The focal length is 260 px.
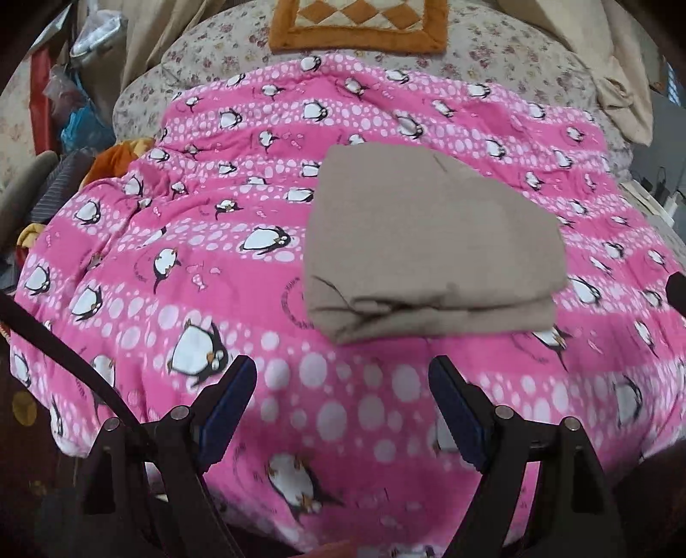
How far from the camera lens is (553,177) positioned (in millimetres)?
405

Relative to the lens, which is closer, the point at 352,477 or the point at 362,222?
the point at 352,477

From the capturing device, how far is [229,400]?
81mm

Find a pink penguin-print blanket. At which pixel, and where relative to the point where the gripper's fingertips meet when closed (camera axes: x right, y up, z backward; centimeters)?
(214,240), offset (-14.2, 8.7, -13.2)

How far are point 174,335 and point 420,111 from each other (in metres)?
0.525

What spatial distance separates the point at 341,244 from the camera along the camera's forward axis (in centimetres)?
17.4

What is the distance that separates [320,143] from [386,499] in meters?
0.524

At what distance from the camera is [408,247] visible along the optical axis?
0.541 ft

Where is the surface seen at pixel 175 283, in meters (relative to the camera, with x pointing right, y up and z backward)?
(-0.155, 0.004, -0.209)

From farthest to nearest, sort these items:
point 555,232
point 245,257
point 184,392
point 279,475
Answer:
point 245,257 > point 555,232 > point 184,392 > point 279,475

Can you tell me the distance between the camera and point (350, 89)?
416 mm

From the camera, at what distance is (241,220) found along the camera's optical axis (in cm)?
30.3

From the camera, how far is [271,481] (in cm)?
12.1

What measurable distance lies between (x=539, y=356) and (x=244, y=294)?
0.245 m

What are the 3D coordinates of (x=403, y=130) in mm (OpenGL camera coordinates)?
(115, 300, -431)

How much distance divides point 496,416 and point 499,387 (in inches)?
4.04

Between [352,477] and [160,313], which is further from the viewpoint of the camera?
[160,313]

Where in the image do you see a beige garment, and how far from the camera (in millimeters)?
(433, 244), 167 millimeters

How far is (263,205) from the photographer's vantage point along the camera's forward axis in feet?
1.115
